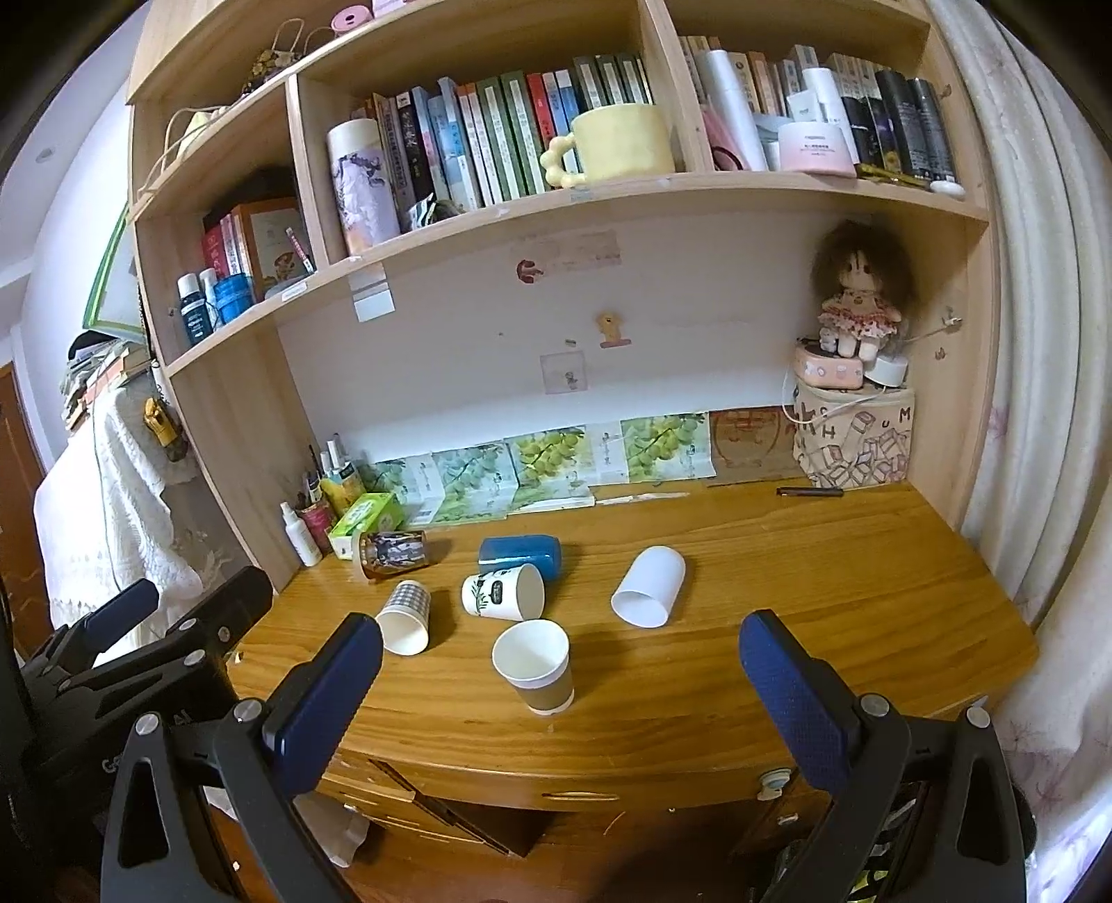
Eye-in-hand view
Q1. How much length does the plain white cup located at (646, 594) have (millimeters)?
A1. 99 millimeters

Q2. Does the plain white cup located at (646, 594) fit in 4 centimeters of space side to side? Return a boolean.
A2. False

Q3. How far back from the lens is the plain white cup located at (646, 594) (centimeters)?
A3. 44.0 centimeters

